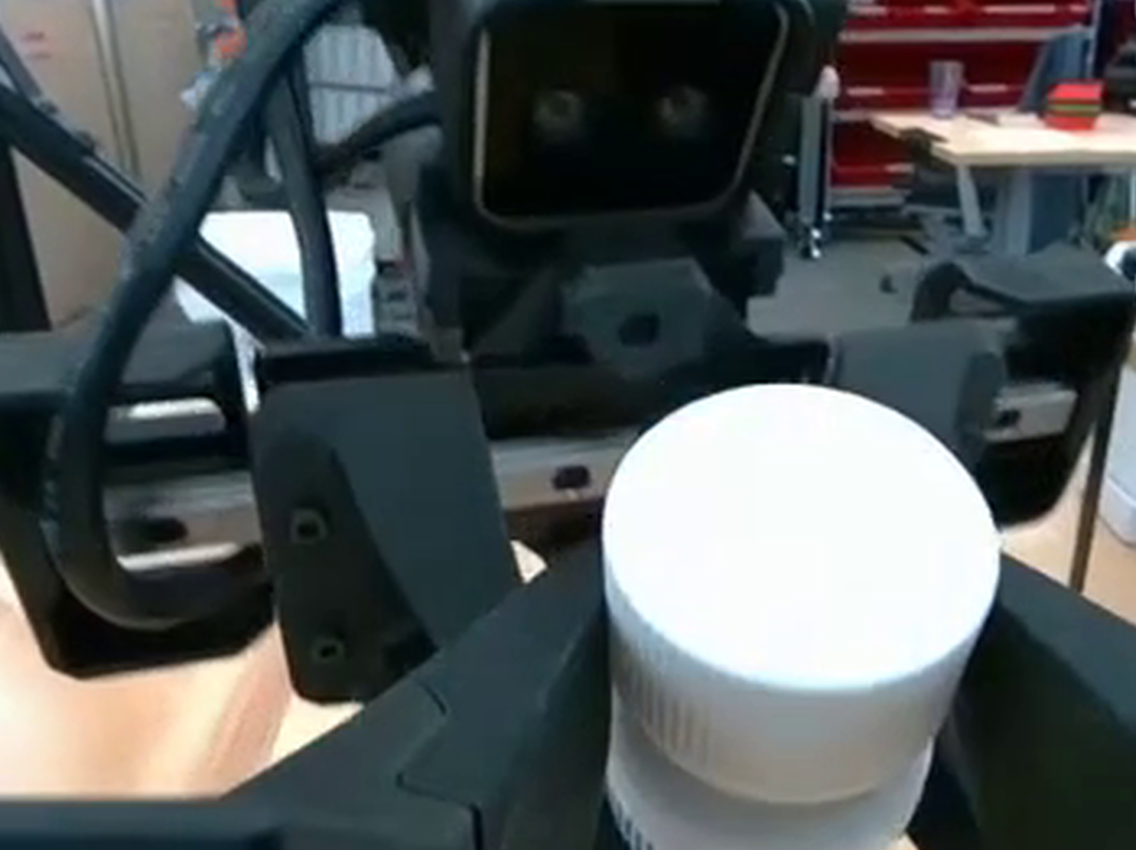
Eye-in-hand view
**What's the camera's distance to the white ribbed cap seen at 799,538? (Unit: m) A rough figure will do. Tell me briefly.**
The range from the camera to the white ribbed cap seen at 799,538 is 0.09 m.

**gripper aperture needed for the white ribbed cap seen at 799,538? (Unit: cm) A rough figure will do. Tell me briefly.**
The width across the white ribbed cap seen at 799,538 works out to 3 cm.

